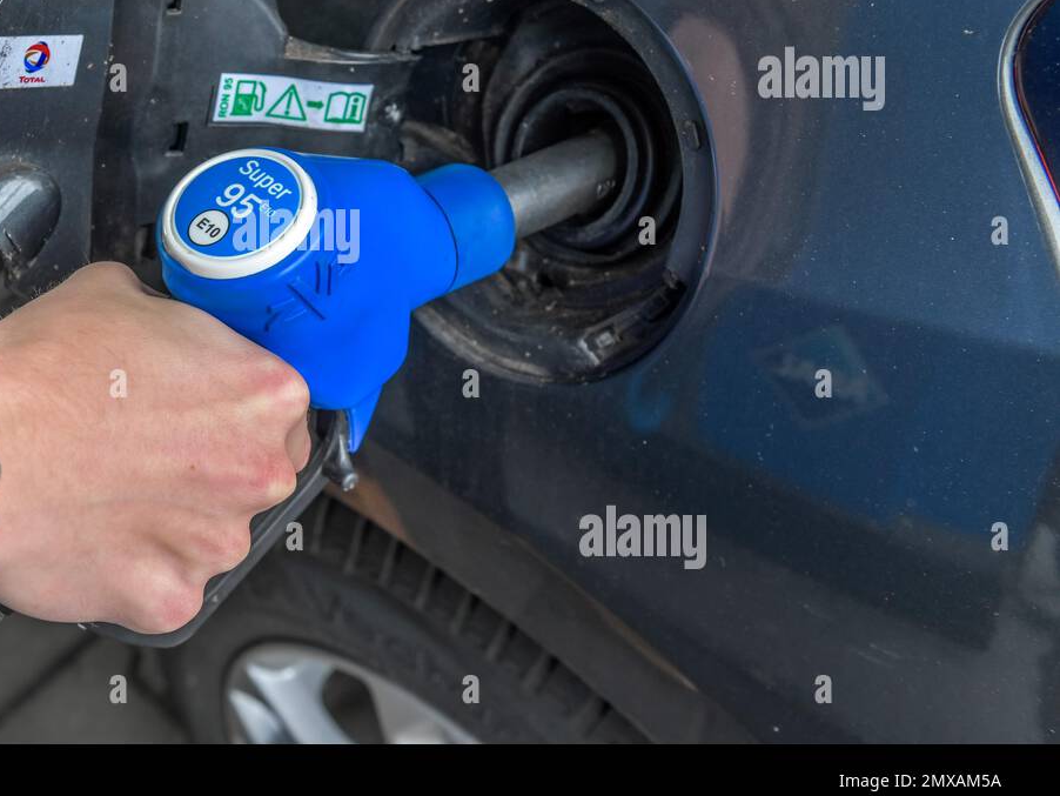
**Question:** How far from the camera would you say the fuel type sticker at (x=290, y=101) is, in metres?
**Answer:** Around 0.805 metres.

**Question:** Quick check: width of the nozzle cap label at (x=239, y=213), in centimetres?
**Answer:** Approximately 5.4 centimetres.

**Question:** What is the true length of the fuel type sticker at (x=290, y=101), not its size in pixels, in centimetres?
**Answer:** It comes to about 5.9 centimetres.

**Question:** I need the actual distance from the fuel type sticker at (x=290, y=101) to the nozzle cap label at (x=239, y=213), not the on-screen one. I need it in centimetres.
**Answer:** Roughly 11.8 centimetres in a straight line.

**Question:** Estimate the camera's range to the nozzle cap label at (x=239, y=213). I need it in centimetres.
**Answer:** Roughly 69.8 centimetres.

